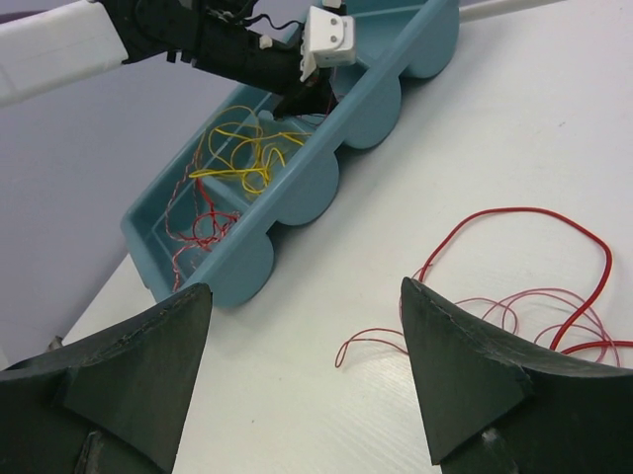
Operator: How far is the surface at (x=265, y=314) from where the picture was taken?
Robot: Depth: 42.7 centimetres.
Operator: depth of the surface at (x=25, y=212)
Robot: 64.2 centimetres.
Operator: Judging from the image, how far is the surface at (x=62, y=42) from the surface at (x=174, y=167)?
Robot: I get 27.3 centimetres.
Operator: Which would the camera see as farther away: the surface at (x=62, y=42) or the surface at (x=174, y=167)?
Robot: I'd go with the surface at (x=174, y=167).
Operator: What's the spatial distance between the surface at (x=154, y=244) and the surface at (x=319, y=23)?
Robot: Roughly 35.6 centimetres in a straight line.
